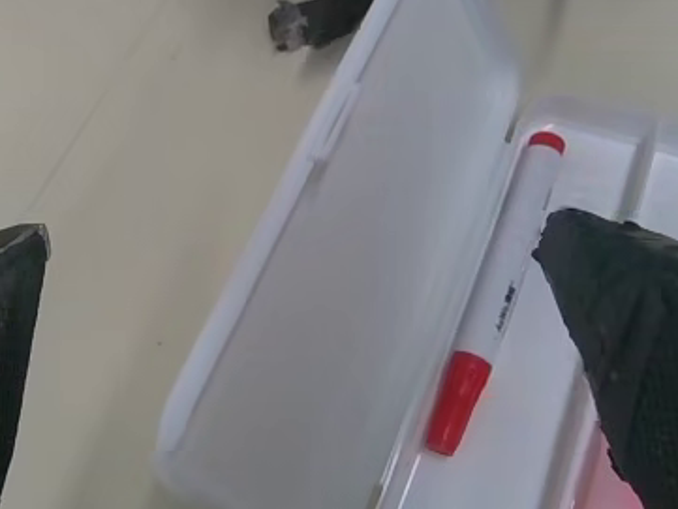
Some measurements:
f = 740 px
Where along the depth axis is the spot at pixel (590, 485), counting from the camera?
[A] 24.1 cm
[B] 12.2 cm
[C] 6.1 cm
A
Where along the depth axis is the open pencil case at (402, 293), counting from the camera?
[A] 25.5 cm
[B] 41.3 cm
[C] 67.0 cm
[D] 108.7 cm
A
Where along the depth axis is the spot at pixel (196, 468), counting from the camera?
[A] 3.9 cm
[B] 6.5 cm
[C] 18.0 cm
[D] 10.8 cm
C
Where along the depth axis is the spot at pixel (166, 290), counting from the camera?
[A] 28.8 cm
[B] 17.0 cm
A
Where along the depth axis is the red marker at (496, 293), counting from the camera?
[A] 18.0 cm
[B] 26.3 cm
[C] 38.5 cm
B
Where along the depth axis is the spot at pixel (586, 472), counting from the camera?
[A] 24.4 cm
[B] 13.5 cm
A
